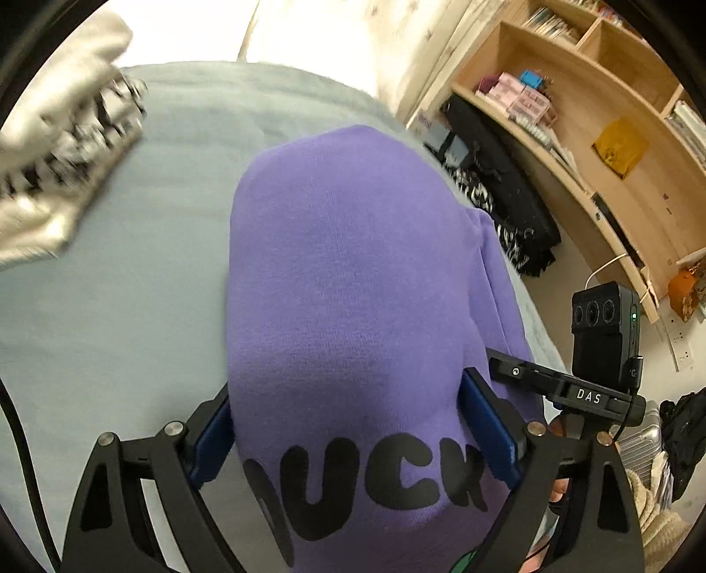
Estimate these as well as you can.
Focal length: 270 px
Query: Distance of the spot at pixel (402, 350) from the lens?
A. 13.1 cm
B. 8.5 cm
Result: B. 8.5 cm
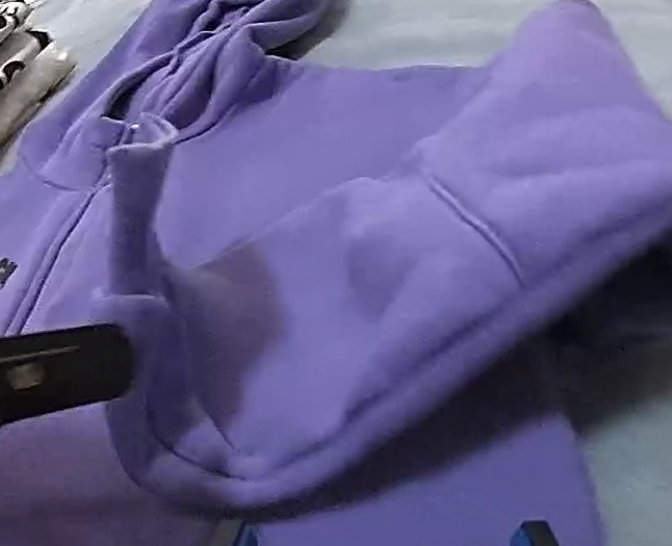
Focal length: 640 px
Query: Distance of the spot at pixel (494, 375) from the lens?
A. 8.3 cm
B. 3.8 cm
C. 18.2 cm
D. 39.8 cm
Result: C. 18.2 cm
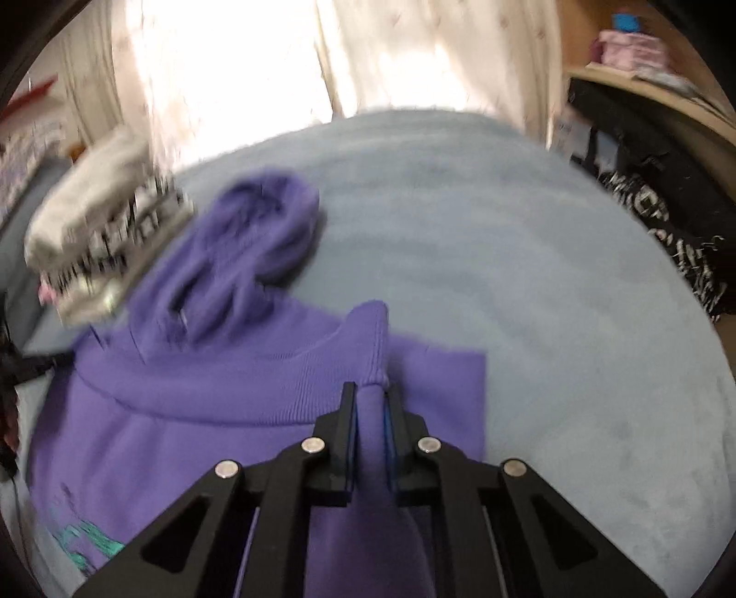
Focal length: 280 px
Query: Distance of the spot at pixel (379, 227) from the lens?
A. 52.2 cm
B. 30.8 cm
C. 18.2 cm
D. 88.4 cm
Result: B. 30.8 cm
